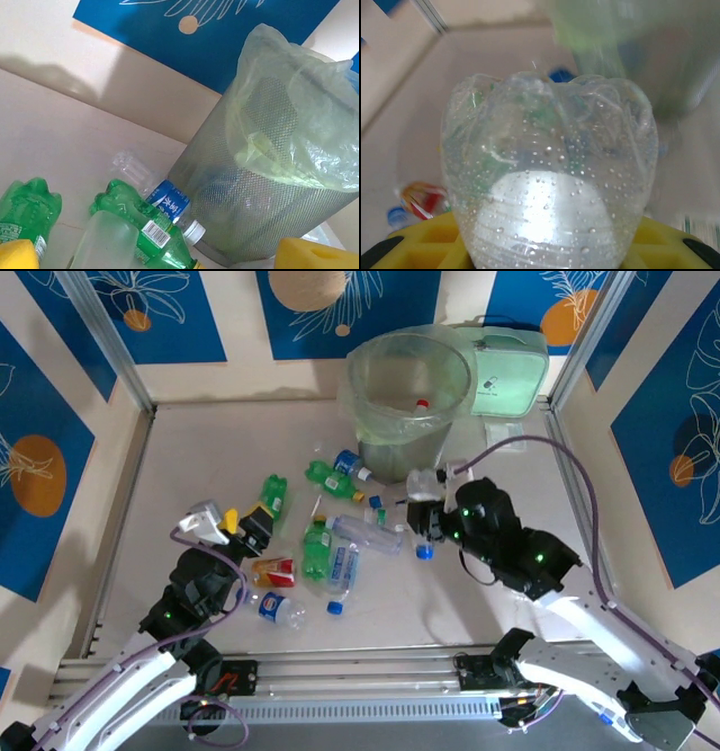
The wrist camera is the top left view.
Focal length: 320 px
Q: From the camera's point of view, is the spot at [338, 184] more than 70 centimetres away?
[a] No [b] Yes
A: [a]
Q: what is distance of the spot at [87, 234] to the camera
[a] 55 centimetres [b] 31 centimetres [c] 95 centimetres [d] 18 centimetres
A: [b]
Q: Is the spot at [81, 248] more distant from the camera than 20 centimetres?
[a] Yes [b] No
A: [a]
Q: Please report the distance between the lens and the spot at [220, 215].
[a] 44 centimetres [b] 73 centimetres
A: [a]
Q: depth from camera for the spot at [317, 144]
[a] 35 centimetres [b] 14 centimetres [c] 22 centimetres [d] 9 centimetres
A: [a]
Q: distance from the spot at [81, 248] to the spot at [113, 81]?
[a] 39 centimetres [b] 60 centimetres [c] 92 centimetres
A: [a]
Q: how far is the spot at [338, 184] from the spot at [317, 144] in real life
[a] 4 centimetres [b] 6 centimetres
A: [b]
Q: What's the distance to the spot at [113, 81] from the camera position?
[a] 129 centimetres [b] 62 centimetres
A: [b]
